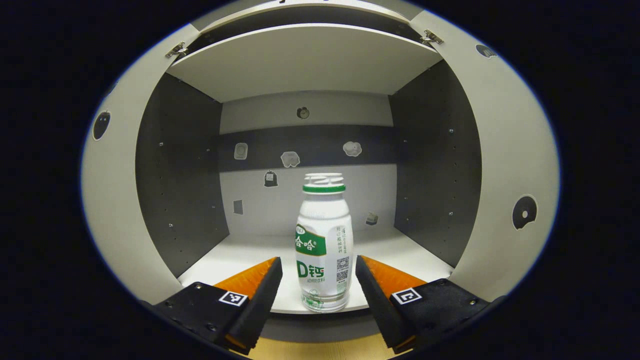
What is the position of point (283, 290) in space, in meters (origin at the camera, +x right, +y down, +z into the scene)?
(-0.055, 0.190, 0.189)

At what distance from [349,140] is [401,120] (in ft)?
0.504

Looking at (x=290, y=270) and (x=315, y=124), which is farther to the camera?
(x=315, y=124)

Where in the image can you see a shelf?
[305, 60]

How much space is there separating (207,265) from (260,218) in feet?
0.688

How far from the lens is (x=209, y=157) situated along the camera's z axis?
1.070 ft

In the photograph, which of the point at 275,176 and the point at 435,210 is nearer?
the point at 435,210

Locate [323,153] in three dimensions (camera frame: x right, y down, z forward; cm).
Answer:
(1.0, -8.0, 38.7)

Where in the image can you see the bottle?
(324, 242)

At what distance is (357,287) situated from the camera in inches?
7.61

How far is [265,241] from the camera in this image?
1.235ft

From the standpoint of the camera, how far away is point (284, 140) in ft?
1.230

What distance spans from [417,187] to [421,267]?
20.1cm

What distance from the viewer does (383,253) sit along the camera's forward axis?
0.956 ft

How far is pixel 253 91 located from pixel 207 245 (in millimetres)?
444

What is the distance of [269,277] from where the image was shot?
104mm

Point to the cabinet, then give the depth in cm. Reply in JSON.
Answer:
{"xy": [240, 255], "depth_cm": 29.2}

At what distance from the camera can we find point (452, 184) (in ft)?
0.662

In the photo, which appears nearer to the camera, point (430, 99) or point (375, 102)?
point (430, 99)

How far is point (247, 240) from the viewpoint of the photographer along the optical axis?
14.66 inches
